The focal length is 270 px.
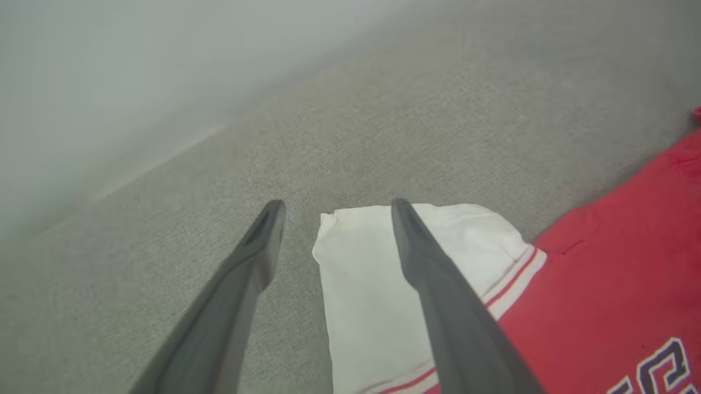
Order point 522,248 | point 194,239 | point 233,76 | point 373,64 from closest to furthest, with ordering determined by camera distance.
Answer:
point 522,248, point 194,239, point 373,64, point 233,76

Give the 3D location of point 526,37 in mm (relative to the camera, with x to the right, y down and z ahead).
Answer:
(191, -162, 286)

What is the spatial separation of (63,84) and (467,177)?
1.464 ft

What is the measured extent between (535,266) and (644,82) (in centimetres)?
24.0

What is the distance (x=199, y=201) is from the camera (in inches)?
9.39

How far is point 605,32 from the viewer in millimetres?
281

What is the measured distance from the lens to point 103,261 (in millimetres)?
225

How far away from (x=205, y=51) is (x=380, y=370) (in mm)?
411

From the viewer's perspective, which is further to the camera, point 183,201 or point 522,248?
point 183,201

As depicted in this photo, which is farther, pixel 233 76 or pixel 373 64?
pixel 233 76

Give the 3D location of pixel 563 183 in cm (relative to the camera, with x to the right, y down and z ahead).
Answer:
(16.9, -0.2, 21.0)

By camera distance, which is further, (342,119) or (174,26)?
(174,26)

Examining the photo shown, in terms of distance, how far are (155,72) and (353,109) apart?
0.905ft

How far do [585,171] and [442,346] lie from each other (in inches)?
9.15

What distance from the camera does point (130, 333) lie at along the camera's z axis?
19.4 centimetres

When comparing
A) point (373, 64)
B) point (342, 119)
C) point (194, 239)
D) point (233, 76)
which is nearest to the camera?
point (194, 239)

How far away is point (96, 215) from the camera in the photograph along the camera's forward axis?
251mm

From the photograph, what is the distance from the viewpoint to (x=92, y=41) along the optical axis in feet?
0.915

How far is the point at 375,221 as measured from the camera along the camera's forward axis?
20.6 centimetres

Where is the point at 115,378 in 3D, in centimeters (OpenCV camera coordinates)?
(-16.9, 13.9, 18.1)

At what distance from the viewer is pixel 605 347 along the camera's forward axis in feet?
0.537

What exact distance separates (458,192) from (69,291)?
33.7 cm

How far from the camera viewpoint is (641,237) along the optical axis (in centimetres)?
18.6
